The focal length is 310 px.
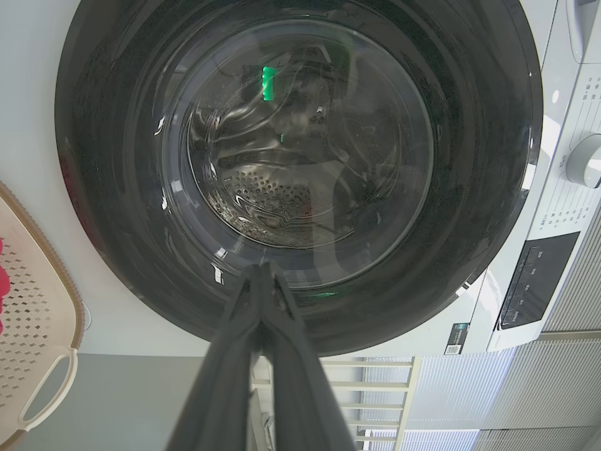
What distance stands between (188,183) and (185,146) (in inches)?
1.76

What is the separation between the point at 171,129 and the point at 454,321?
0.409m

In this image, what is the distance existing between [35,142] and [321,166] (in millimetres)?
315

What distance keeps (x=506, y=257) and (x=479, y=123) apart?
169 mm

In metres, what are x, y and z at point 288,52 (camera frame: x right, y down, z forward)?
(-0.012, -0.162, 0.282)

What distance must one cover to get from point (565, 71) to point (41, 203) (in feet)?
1.840

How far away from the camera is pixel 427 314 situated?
36.4cm

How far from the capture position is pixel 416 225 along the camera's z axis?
13.46 inches

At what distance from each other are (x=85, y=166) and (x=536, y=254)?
498 millimetres

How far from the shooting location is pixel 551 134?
307 millimetres

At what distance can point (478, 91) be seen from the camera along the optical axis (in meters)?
0.270

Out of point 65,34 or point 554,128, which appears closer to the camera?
point 65,34

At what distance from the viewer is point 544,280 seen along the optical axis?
393 mm

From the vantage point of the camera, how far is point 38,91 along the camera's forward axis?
27.3cm

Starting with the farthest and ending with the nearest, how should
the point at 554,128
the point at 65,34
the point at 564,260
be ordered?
the point at 564,260
the point at 554,128
the point at 65,34

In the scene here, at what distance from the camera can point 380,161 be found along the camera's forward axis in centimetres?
33.4

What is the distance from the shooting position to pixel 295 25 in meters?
0.261

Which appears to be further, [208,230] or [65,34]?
[208,230]

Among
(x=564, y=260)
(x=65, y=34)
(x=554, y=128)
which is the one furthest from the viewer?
(x=564, y=260)

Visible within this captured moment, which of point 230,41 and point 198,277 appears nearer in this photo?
point 230,41

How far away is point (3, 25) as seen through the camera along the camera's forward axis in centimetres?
24.4

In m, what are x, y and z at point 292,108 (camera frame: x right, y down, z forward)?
(-0.009, -0.121, 0.317)

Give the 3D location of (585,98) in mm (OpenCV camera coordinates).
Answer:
(261, -117, 294)
